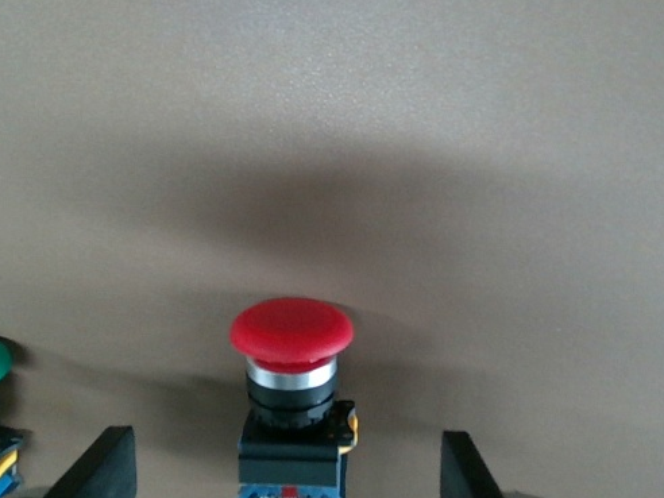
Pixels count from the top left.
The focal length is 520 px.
[INFO] sensor-to-spot at 269,409 distance: 16.3 centimeters
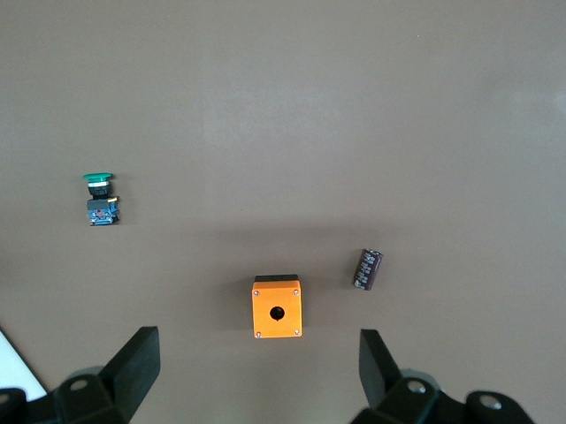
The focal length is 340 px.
[INFO] sensor-to-spot at 390,360 distance: 12.2 centimeters
